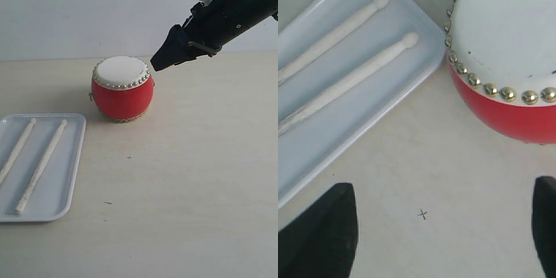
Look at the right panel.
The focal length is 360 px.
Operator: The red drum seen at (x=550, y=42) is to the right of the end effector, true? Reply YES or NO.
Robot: YES
